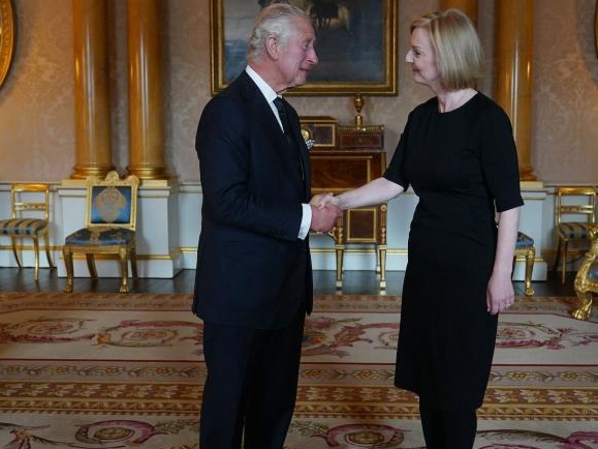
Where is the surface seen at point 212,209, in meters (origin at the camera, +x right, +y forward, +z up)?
(-0.24, 2.17, 0.04)

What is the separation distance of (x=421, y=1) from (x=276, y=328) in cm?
508

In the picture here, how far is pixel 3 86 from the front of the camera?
7178 millimetres

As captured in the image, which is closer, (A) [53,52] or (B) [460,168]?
(B) [460,168]

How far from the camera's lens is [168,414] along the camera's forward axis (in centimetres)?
345

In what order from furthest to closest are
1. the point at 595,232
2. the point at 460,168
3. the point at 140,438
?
the point at 595,232, the point at 140,438, the point at 460,168

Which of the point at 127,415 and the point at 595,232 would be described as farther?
the point at 595,232

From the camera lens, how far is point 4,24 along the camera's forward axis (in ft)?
23.1

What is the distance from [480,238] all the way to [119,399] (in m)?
2.14

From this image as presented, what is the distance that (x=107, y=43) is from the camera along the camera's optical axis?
6893 millimetres

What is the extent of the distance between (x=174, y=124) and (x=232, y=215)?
5.14 metres

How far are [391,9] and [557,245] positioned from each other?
257cm

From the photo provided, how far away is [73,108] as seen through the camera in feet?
23.3

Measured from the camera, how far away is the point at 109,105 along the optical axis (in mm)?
6936

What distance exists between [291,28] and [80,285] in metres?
4.82

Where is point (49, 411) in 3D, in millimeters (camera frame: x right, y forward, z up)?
(-1116, 3538, -835)

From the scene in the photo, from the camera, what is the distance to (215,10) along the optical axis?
22.3ft

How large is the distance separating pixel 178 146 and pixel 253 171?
503 centimetres

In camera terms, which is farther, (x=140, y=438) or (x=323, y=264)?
(x=323, y=264)

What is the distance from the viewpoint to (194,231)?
7216 millimetres

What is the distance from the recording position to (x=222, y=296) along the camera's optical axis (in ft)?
7.30

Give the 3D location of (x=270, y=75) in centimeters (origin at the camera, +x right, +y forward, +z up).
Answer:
(-8, 223, 43)

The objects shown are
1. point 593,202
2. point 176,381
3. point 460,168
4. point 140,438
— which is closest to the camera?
point 460,168
